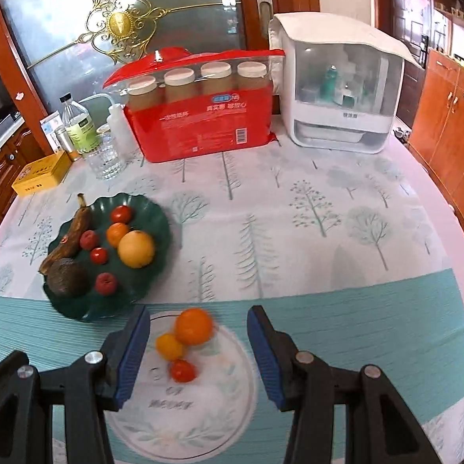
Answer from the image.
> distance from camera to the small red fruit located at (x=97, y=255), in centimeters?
35.2 centimeters
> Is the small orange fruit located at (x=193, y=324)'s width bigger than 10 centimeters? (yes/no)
no
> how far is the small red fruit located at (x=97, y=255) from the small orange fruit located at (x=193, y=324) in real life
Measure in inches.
7.5 inches
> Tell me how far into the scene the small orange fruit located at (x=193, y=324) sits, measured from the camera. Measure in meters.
0.265 meters
